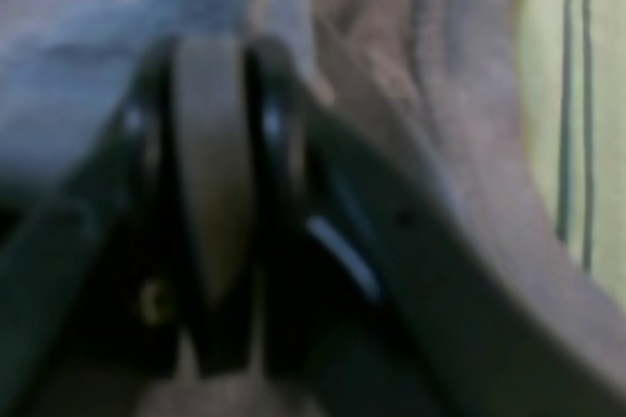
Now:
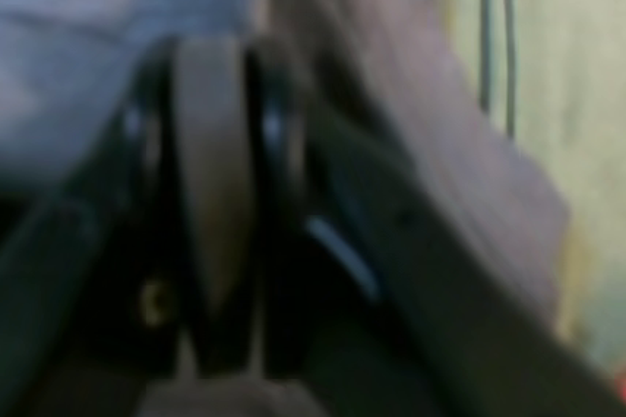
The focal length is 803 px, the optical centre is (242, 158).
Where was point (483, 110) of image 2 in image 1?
[561, 241]
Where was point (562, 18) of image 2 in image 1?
out of view
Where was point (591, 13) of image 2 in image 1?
out of view
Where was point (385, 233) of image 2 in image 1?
on the gripper
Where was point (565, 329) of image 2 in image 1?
out of view
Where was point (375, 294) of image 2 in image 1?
on the gripper
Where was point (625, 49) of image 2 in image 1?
out of view
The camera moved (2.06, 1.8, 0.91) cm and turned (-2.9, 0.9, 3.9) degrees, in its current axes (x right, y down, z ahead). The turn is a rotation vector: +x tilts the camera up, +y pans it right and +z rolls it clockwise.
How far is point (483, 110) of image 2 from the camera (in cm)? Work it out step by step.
Same point in image 1: (561, 241)
Lens distortion: small
Without the rotation = (561, 241) rotated by (2.9, -0.9, -3.9) degrees = (549, 179)
Parallax in y = 179 - 110 = 69 px
Pixels from centre = 179 - 158 = 21 px
Depth = (focal length * move down - pixels from centre * move ahead) / parallax = (803 * 1.8 - 21 * 0.91) / 69 = (1445.4 - 19.11) / 69 = 1426.29 / 69 = 20.7 cm
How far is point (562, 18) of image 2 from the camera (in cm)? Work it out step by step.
Same point in image 1: out of view, so can't triangulate
Estimated depth ≈ 21.4 cm
